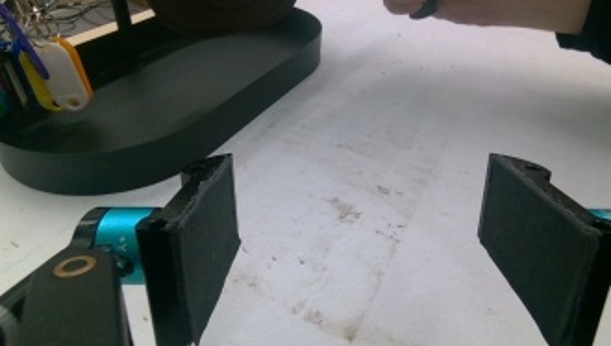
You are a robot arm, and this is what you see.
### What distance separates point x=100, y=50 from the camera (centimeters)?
Approximately 34.5 cm

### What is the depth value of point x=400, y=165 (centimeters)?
Approximately 26.4 cm

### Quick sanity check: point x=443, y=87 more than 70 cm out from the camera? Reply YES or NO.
NO

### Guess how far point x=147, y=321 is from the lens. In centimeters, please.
Approximately 17.7 cm

